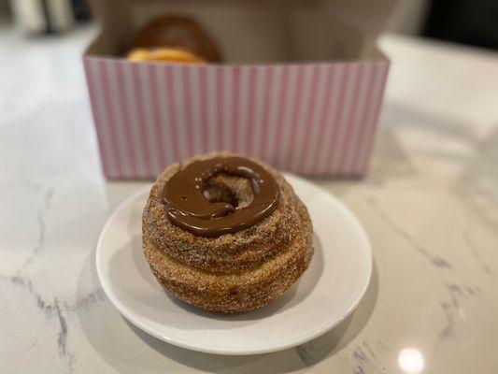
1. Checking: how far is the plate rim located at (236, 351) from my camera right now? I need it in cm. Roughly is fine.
33 cm
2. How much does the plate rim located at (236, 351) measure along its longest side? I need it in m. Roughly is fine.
0.15 m
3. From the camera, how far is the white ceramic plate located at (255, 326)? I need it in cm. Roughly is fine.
35 cm
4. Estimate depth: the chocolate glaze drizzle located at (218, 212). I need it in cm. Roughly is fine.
35 cm
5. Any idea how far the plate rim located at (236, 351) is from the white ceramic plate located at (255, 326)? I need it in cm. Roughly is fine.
2 cm
